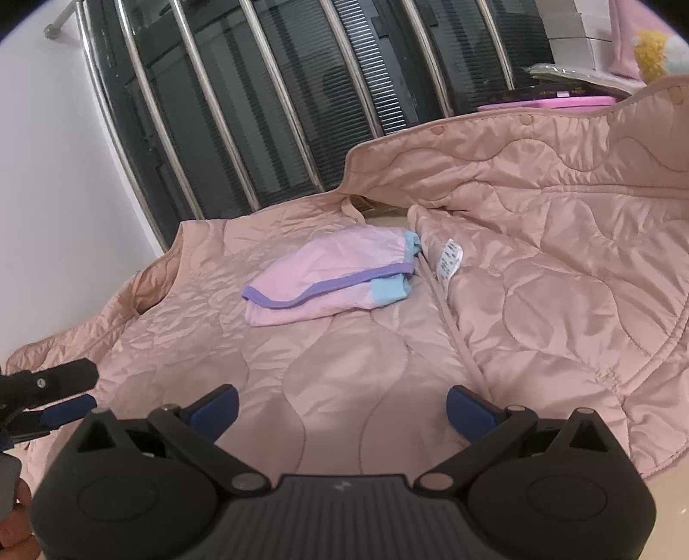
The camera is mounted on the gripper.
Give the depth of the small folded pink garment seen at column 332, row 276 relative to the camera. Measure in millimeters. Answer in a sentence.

In this image, the depth of the small folded pink garment seen at column 332, row 276 is roughly 270 mm.

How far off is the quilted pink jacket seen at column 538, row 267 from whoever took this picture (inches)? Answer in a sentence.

The range from the camera to the quilted pink jacket seen at column 538, row 267 is 8.6 in.

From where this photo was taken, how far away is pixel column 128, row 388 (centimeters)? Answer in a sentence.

Looking through the camera, pixel column 128, row 388 is about 28.0 cm away.

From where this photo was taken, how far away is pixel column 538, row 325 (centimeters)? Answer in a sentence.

The distance from the camera to pixel column 538, row 325 is 17.3 cm.

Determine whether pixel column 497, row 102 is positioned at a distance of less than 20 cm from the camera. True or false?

false

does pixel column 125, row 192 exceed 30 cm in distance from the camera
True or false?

true

